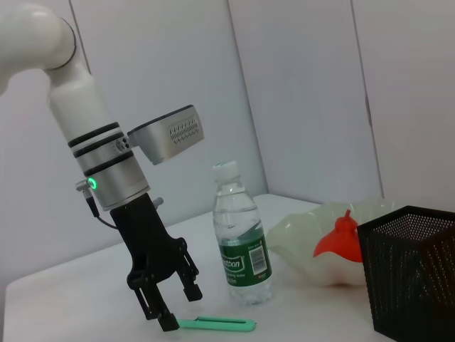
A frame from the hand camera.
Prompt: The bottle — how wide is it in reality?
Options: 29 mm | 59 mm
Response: 59 mm

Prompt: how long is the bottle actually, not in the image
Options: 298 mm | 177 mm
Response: 177 mm

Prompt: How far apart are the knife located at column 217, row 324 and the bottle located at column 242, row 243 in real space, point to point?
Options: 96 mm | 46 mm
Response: 96 mm

